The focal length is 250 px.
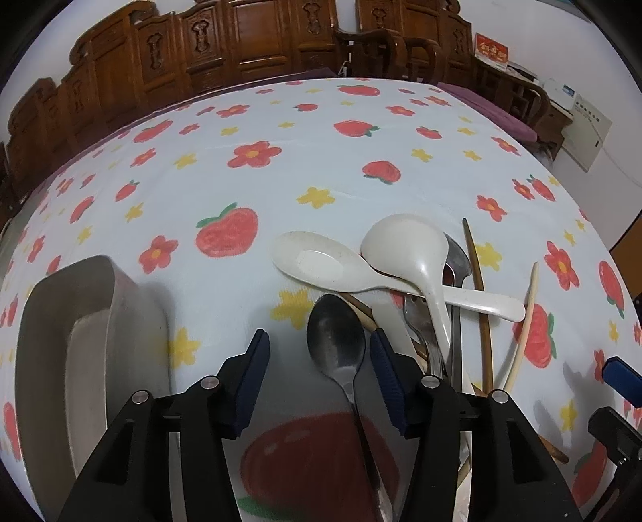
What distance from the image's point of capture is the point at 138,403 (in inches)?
2.29

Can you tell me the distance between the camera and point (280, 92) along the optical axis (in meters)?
0.351

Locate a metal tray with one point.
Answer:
[80,341]

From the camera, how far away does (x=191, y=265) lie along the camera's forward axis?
0.155 m

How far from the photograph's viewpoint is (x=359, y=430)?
4.03 inches

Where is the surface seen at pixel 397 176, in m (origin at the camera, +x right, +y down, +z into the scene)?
(0.069, -0.087, 0.204)

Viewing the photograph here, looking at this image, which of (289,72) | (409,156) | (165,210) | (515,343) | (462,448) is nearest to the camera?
(462,448)

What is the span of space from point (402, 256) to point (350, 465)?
0.112m

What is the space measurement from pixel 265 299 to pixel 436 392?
0.104 m

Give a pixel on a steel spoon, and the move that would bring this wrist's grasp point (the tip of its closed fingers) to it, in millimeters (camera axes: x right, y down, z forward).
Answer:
(337, 341), offset (8, -2, -16)

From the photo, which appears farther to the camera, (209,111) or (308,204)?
(209,111)

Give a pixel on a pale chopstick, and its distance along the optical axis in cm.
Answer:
[529, 309], 13.0 cm

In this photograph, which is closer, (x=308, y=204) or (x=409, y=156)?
(x=308, y=204)

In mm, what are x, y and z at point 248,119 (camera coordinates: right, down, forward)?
(-100, -213, 283)

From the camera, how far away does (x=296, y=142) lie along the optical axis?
23.6 centimetres

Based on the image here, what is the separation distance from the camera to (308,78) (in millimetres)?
740

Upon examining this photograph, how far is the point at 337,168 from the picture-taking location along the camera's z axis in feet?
0.683

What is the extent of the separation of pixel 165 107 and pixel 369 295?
1144 millimetres

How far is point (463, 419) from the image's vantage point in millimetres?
61

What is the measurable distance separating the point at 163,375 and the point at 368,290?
0.417 ft
